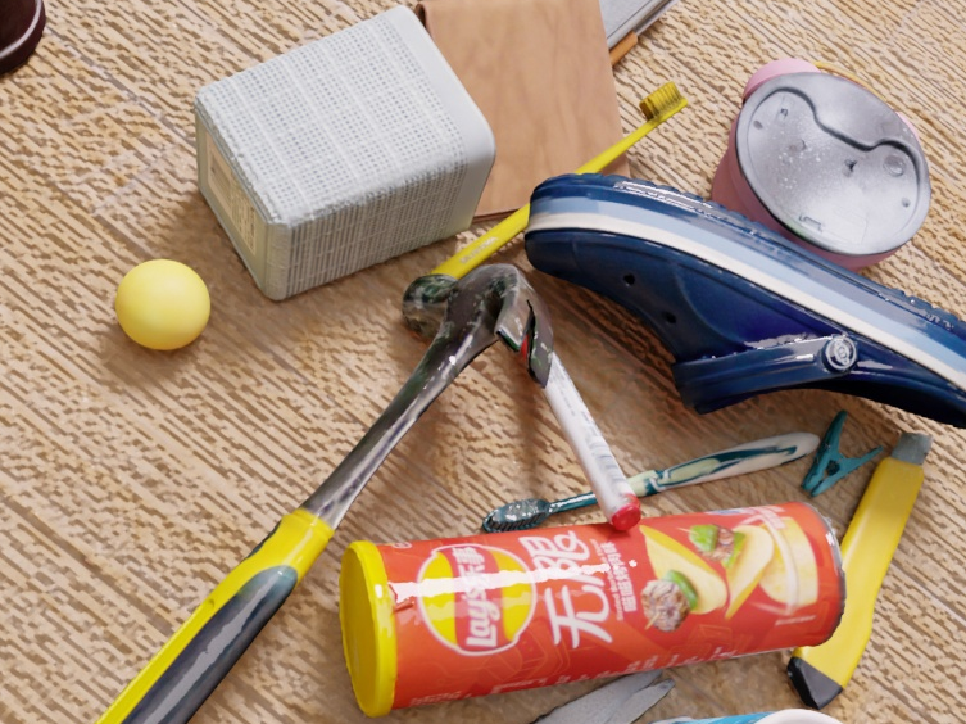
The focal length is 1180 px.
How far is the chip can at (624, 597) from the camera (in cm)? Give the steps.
Edges: (339, 629), (846, 584)
True span across the view ≈ 22.3 cm
Span in the image = √((846 − 339)² + (629 − 584)²) = 509 px
Distance = focal length × true span / span in the image = 1180 × 22.3 / 509 = 51.7 cm
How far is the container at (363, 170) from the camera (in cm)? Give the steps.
Edges: (209, 207), (473, 99)
True span across the view ≈ 13.5 cm
Span in the image = √((473 − 209)² + (207 − 99)²) = 285 px
Distance = focal length × true span / span in the image = 1180 × 13.5 / 285 = 55.9 cm
